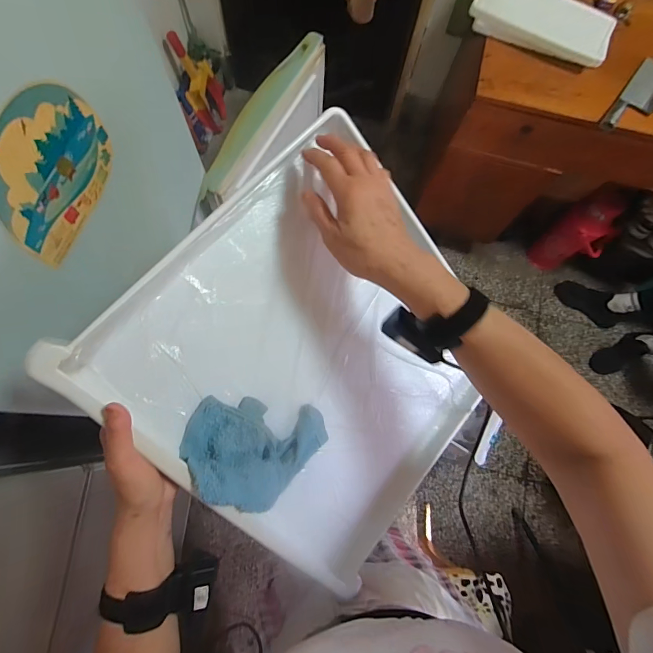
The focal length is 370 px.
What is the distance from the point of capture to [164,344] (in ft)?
1.255

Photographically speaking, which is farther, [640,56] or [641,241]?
[641,241]

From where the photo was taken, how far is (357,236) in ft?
1.134

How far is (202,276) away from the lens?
39.0 cm

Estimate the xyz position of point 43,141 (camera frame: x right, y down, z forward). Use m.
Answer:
(-0.290, -0.190, 0.367)

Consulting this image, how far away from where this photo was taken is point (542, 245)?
1.538m

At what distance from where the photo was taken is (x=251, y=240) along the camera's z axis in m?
0.408

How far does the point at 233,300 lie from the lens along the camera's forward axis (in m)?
0.410

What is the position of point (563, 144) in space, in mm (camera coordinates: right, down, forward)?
(646, -499, 1049)

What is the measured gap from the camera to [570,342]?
1.592m

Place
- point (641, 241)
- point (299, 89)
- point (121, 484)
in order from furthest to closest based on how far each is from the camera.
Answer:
point (641, 241) → point (299, 89) → point (121, 484)

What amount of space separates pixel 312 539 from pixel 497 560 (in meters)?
1.196

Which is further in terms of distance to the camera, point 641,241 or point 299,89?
point 641,241

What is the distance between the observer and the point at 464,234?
5.046ft

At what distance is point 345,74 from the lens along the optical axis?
5.015 feet

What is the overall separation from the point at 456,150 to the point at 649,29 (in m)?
0.535

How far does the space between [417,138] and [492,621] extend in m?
1.759

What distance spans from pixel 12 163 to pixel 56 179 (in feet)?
0.172

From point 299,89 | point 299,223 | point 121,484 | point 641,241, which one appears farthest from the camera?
point 641,241

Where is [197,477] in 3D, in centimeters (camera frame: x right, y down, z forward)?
(-12.7, 14.8, 36.2)

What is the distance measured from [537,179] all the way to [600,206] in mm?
339

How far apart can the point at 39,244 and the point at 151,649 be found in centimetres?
43.0
